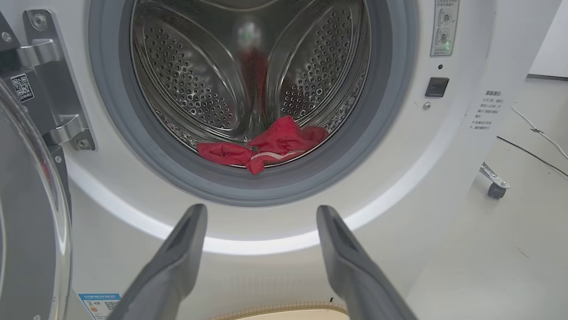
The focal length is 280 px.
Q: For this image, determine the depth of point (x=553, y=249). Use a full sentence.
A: Point (x=553, y=249) appears at a camera distance of 74.6 cm.
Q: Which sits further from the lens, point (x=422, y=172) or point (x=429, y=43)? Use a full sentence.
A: Of point (x=429, y=43) and point (x=422, y=172), the one with the larger depth is point (x=422, y=172).
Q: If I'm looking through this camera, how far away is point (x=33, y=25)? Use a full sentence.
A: The camera sees point (x=33, y=25) at a depth of 21.2 cm.
